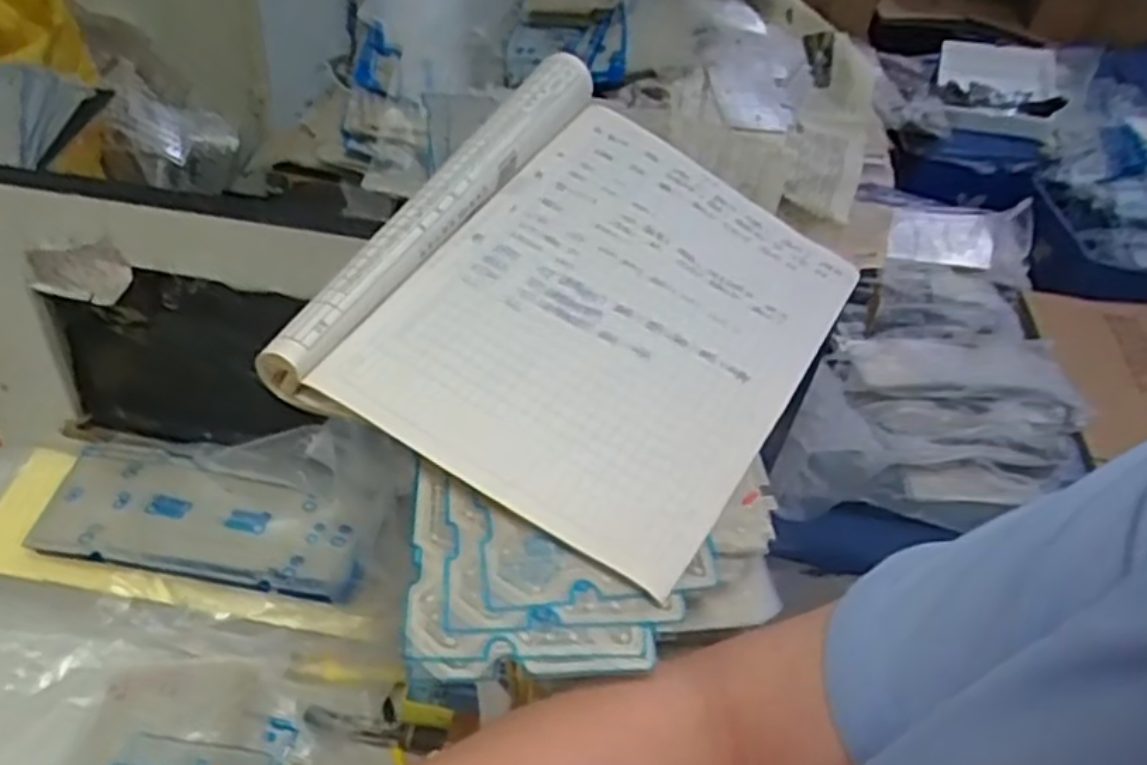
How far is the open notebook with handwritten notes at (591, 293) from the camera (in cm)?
46.6
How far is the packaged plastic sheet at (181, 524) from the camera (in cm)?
80.3
